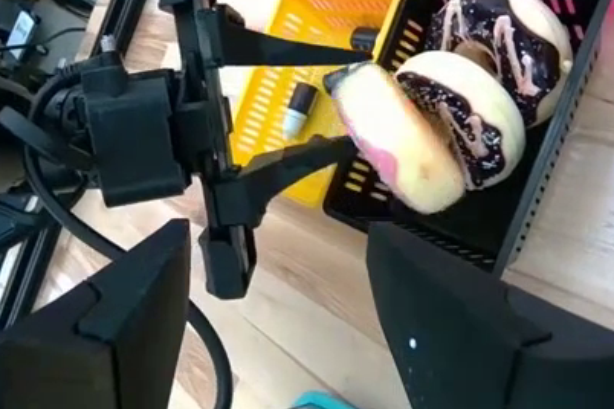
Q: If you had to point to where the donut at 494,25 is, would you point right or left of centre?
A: right
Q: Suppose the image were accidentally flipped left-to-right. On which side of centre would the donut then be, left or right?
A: left
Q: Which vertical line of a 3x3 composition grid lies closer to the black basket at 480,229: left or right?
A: right
